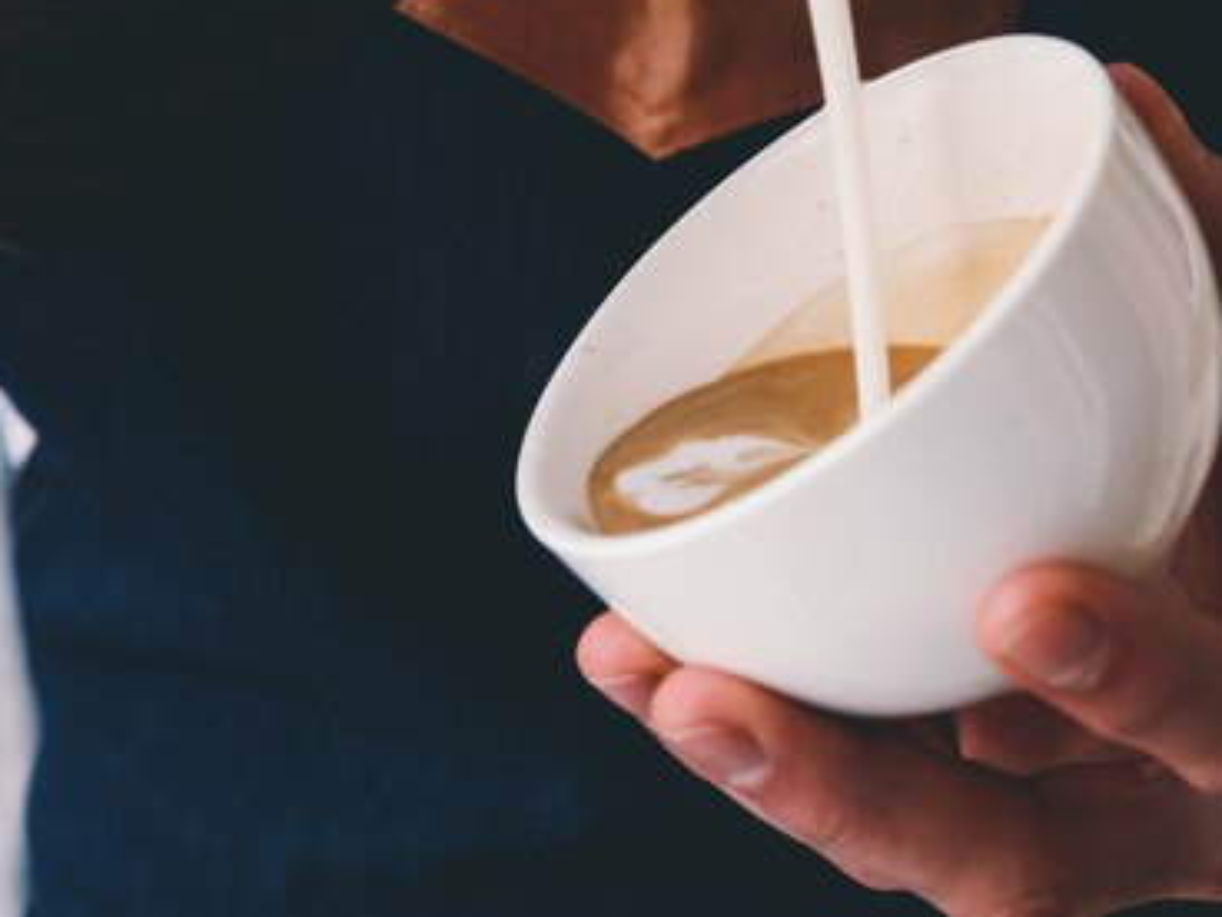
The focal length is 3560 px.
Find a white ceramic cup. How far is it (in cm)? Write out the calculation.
Location: (961, 436)
Opposite edges: (635, 622), (1167, 171)
Size in the image = √((1167 − 635)² + (622 − 171)²) = 697 px
True size ≈ 10.3 cm
Distance = focal length × true size / size in the image = 3560 × 10.3 / 697 = 52.6 cm
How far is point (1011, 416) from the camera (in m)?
0.503
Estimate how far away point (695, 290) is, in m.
0.591
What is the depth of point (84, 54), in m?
0.477
